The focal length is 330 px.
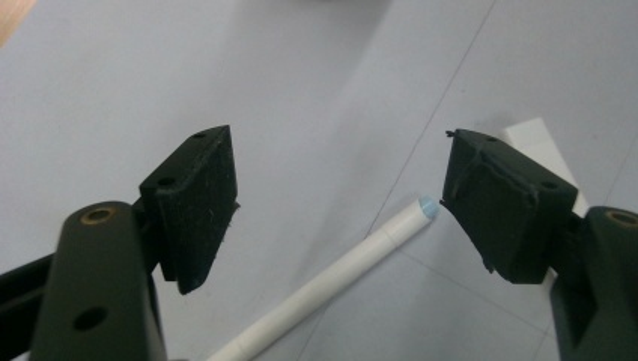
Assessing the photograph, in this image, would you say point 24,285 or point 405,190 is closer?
point 24,285

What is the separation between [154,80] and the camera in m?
0.214

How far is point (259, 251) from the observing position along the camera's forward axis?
0.179 metres

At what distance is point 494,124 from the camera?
17.3 cm

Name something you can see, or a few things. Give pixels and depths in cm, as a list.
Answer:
- white pen [339, 274]: 16.2 cm
- white flat block [536, 139]: 14.9 cm

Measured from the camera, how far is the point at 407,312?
0.161 m

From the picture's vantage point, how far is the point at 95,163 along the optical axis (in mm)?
207

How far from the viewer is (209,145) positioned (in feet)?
0.313

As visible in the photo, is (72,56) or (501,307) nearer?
(501,307)

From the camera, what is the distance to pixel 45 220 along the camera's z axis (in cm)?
20.3

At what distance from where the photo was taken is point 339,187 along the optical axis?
0.180 metres

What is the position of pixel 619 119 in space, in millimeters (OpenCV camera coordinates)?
(152, -31, 164)

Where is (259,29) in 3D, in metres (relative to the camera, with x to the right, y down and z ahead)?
(-0.038, -0.097, 0.209)

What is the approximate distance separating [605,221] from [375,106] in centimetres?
12.9

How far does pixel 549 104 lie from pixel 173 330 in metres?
0.235

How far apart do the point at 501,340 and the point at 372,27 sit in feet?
0.596

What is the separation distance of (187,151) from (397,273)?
120 mm
